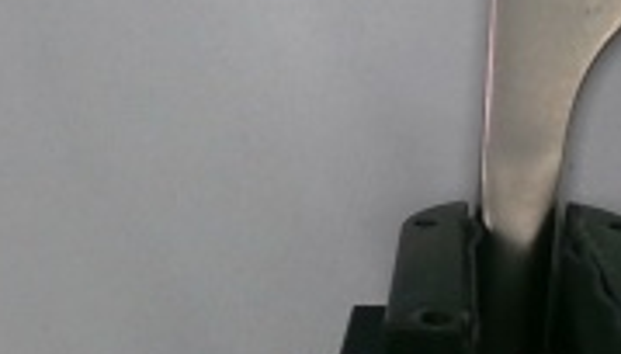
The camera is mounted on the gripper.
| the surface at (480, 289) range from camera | 8.8 centimeters |
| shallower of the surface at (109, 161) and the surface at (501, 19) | the surface at (501, 19) |
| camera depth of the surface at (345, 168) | 10.5 centimeters |
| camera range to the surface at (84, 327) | 11.3 centimeters |
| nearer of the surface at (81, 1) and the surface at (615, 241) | the surface at (615, 241) |
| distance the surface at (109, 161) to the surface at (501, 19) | 5.8 centimeters |
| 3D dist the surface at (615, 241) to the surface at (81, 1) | 7.9 centimeters |
